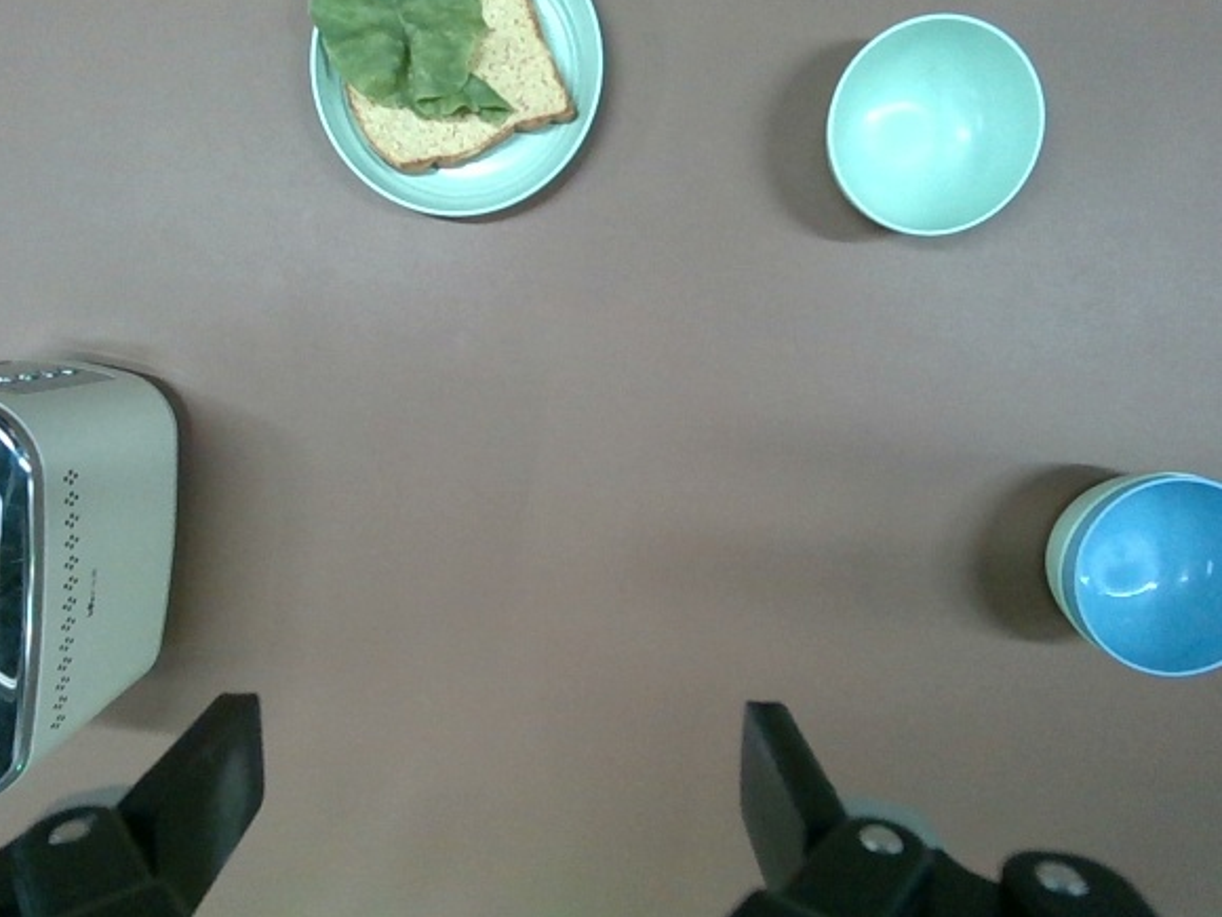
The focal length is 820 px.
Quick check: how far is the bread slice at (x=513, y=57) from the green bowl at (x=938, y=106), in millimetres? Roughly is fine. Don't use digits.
Two hundred ninety millimetres.
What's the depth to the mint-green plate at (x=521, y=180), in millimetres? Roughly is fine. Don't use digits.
Five hundred sixty-nine millimetres.
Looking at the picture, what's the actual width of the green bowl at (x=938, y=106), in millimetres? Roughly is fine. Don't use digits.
One hundred thirty-one millimetres.
